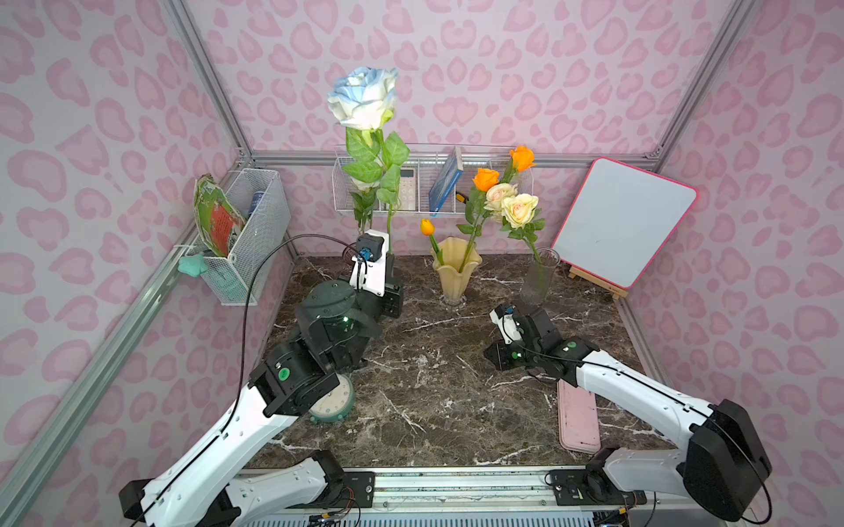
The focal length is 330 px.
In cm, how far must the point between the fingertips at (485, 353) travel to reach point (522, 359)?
14.4
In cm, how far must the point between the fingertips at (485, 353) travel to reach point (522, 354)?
14.8
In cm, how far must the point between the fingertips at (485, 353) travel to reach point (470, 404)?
15.4
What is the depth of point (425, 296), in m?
1.109
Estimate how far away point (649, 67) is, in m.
0.810
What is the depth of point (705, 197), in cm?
84.4
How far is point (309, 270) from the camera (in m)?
1.198
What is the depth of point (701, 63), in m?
0.795
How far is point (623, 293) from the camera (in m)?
1.070
